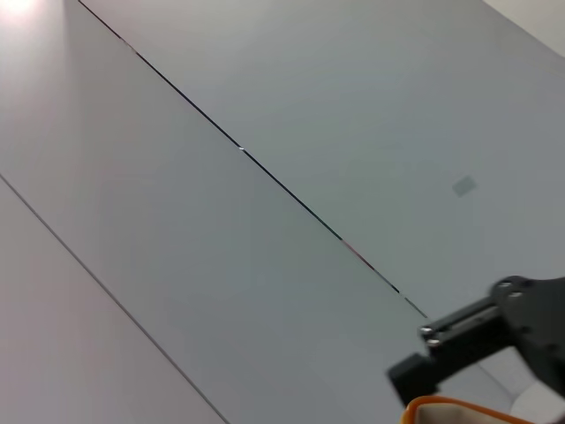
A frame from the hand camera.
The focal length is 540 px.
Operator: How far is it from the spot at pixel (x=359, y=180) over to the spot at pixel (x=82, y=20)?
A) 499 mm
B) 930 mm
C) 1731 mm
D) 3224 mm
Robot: A) 499 mm
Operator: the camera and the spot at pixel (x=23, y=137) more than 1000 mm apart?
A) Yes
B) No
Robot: B) No
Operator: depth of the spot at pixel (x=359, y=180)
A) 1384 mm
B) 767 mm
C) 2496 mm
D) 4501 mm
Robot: B) 767 mm
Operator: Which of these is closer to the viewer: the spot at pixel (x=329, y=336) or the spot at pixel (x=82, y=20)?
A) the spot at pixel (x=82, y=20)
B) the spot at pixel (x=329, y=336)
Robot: B) the spot at pixel (x=329, y=336)
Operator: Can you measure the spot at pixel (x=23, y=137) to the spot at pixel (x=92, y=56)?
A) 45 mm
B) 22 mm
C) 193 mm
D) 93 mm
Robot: C) 193 mm
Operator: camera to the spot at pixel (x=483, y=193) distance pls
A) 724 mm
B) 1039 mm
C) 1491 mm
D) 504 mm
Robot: A) 724 mm
